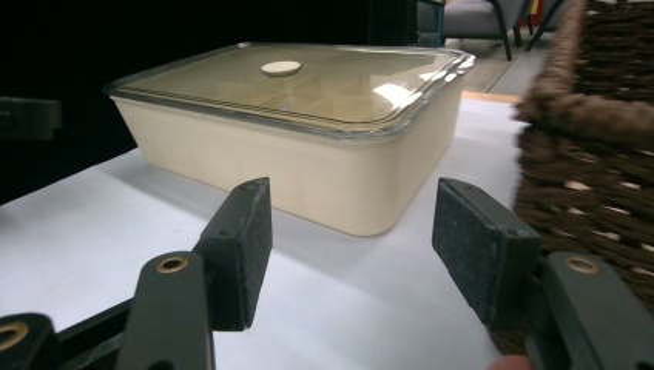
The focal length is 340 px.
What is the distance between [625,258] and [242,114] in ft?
0.66

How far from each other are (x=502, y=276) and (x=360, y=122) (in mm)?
126

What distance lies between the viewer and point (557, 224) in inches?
4.32

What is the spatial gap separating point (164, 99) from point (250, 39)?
47.82 inches

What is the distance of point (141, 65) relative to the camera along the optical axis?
0.99 m

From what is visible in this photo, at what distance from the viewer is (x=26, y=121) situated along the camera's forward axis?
0.20 meters

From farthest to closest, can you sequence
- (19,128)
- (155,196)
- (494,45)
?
1. (494,45)
2. (155,196)
3. (19,128)

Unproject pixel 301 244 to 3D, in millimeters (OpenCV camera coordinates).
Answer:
(-16, 40, 228)

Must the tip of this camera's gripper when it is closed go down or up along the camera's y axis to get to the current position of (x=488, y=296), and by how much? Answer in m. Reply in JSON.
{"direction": "down", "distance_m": 0.018}

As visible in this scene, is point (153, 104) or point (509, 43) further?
point (509, 43)

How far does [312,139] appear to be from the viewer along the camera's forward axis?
0.20 metres

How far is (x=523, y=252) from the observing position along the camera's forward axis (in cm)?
6.9

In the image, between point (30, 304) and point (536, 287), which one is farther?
point (30, 304)

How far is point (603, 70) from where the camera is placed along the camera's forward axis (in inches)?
10.83

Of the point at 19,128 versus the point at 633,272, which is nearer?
the point at 633,272

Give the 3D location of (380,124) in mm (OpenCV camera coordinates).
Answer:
(29, -33, 182)

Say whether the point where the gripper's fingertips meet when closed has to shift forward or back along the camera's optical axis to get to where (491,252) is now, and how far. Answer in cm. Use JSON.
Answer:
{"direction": "back", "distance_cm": 4.1}

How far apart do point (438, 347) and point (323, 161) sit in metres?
0.12

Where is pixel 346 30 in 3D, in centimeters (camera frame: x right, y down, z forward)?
(8.3, -62.4, 134.7)

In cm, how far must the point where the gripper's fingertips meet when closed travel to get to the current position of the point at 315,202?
11.8

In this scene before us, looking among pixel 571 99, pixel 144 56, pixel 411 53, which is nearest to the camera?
pixel 571 99

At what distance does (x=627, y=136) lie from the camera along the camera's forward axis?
0.274 ft

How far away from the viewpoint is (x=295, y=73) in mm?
303

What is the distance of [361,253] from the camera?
0.21 meters

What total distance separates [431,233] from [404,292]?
5.4 cm

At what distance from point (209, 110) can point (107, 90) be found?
14.5cm

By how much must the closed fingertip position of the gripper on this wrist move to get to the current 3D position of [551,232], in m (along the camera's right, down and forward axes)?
(0.068, 0.009, 0.000)
